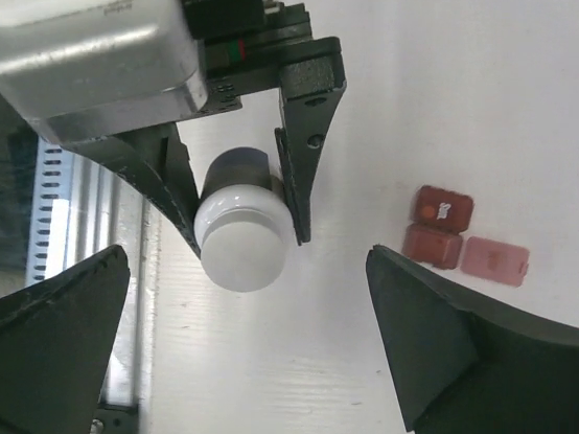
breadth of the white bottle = 4.7 centimetres
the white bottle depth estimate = 18.0 centimetres
